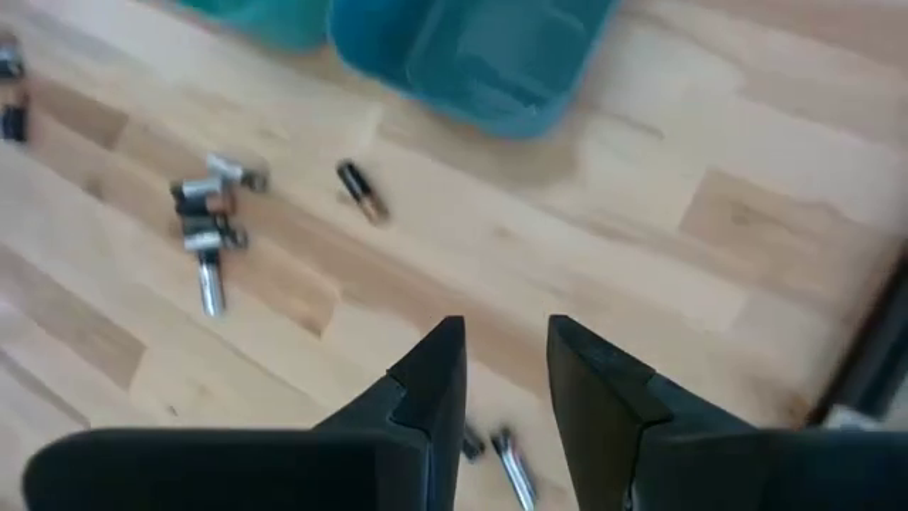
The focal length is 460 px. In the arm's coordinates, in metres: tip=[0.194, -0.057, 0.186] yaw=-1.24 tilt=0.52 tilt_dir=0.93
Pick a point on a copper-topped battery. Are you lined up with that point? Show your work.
Copper-topped battery: pixel (351, 176)
Where the gripper would land: (570, 307)
Offset right in the picture ≈ -0.148 m
Offset up in the picture ≈ 0.091 m
Picture right, in the arm's axes = (cos(yaw), sin(yaw)) = (cos(-1.24), sin(-1.24)) = (0.325, -0.946)
Picture up, in the arm's axes = (-sin(yaw), cos(yaw)) = (0.946, 0.325)
Move = offset right · picture right + offset up · picture up = -0.148 · (0.325, -0.946) + 0.091 · (0.946, 0.325) = (0.038, 0.170) m
Goal = tip + move = (0.194, -0.057) + (0.038, 0.170) = (0.232, 0.113) m
Distance to move = √(0.038² + 0.170²) = 0.174 m
Lined up (within 0.02 m)? 0.174 ≥ 0.02, so no
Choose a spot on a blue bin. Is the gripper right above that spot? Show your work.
Blue bin: pixel (487, 57)
Where the gripper would land: (570, 307)
Offset right in the picture ≈ -0.051 m
Offset up in the picture ≈ 0.168 m
Picture right, in the arm's axes = (cos(yaw), sin(yaw)) = (cos(-1.24), sin(-1.24)) = (0.325, -0.946)
Picture up, in the arm's axes = (-sin(yaw), cos(yaw)) = (0.946, 0.325)
Move = offset right · picture right + offset up · picture up = -0.051 · (0.325, -0.946) + 0.168 · (0.946, 0.325) = (0.142, 0.103) m
Goal = tip + move = (0.194, -0.057) + (0.142, 0.103) = (0.336, 0.046) m
Distance to move = √(0.142² + 0.103²) = 0.175 m
Lined up (within 0.02 m)? 0.175 ≥ 0.02, so no
